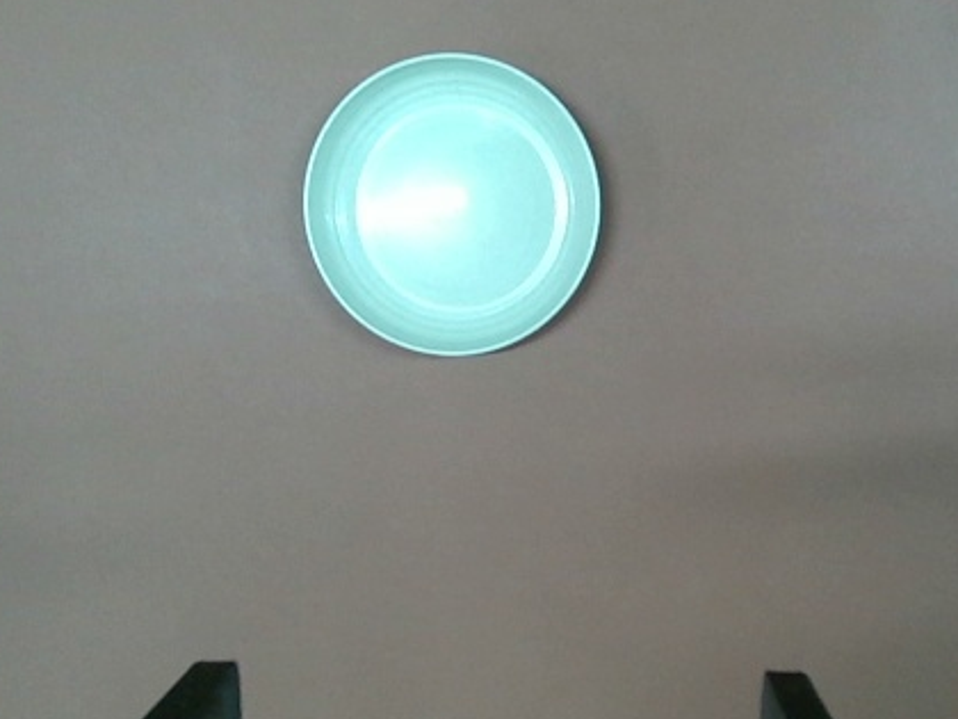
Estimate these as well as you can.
Query: the green plate broader than 11cm
True or false?
Result: True.
Query: What is the depth value of the green plate? I need it in centimeters. Roughly is fine.
Result: 61
